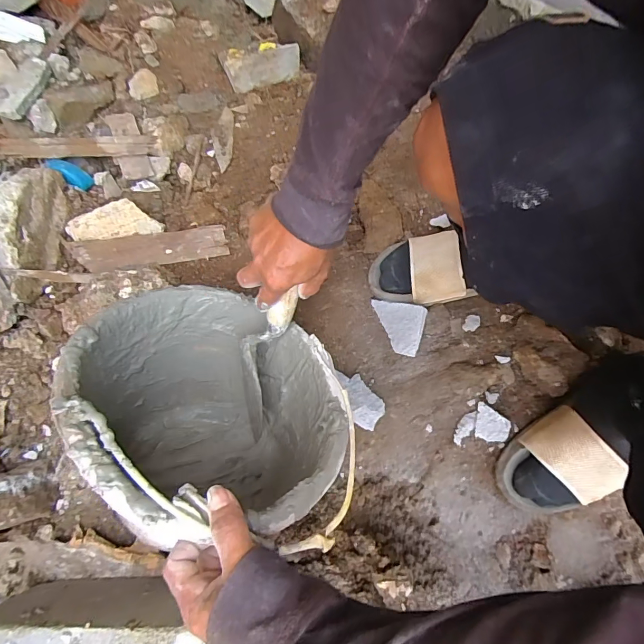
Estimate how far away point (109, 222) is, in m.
0.57
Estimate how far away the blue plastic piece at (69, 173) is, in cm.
59.4
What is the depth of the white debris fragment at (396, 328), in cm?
60.1
